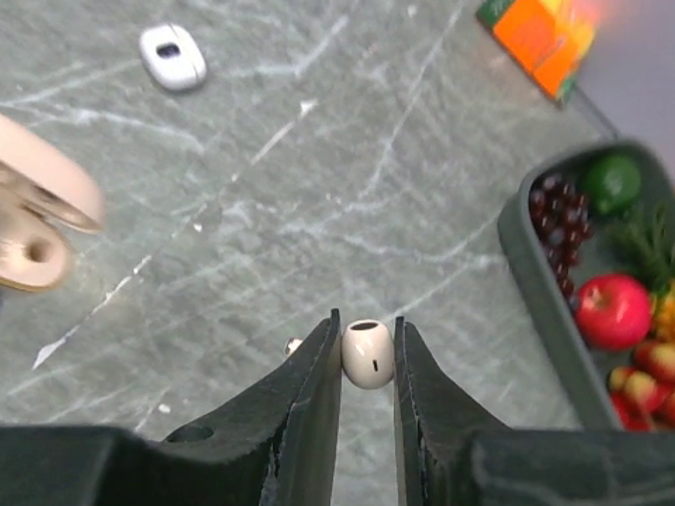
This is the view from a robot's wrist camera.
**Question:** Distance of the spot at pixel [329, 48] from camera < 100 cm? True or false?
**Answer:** True

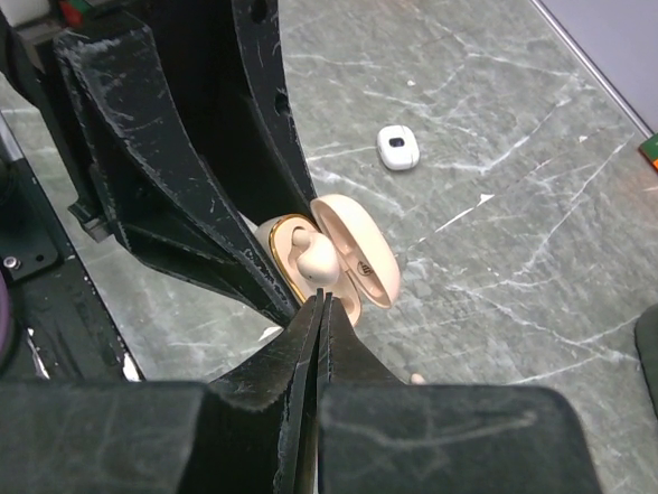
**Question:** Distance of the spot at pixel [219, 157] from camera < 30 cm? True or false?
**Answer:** True

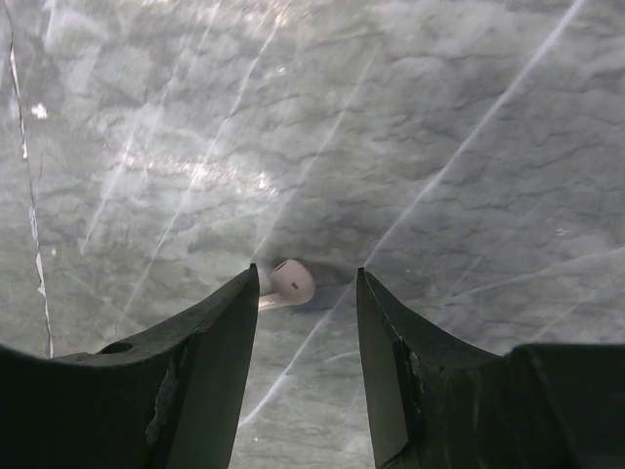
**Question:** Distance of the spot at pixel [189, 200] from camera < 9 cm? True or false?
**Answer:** False

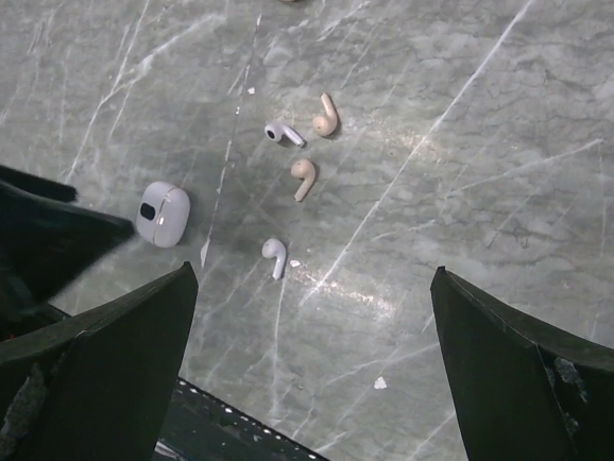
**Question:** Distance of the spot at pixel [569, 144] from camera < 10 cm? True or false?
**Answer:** False

